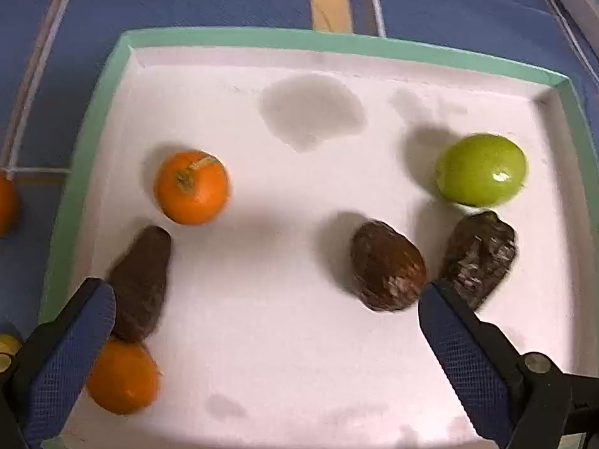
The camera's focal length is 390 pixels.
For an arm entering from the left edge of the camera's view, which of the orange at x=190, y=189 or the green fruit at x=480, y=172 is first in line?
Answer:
the orange
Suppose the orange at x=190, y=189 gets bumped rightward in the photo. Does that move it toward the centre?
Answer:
yes
